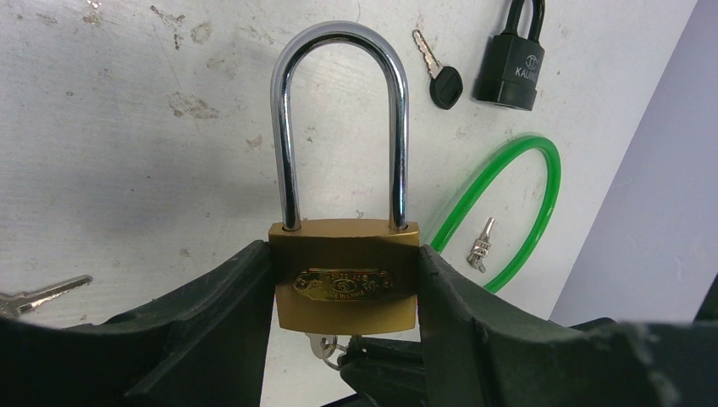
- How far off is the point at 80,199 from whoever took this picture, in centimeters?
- Its depth is about 15.3cm.
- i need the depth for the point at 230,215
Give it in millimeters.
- Around 198mm.
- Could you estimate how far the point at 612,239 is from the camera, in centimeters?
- 61.9cm from the camera.
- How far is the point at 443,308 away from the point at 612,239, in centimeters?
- I get 67.3cm.
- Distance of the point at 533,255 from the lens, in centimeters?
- Looks like 49.0cm.
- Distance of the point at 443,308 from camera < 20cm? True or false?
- true
